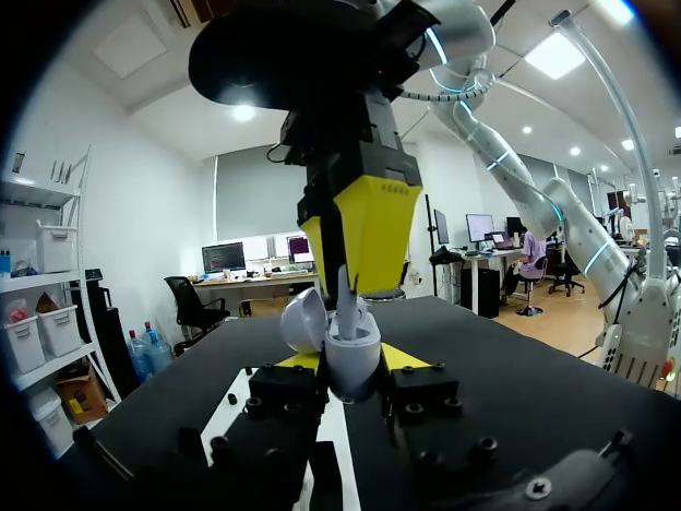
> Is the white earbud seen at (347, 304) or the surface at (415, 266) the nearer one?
The white earbud seen at (347, 304)
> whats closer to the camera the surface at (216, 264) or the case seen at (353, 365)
The case seen at (353, 365)
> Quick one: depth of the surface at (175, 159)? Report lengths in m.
2.18 m
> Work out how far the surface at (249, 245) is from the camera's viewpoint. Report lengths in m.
2.84 m
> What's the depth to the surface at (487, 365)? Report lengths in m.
0.25 m
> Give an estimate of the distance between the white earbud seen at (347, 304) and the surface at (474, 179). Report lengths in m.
3.46 m
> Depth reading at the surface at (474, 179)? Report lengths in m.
2.76 m
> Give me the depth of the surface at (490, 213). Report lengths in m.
2.78 m
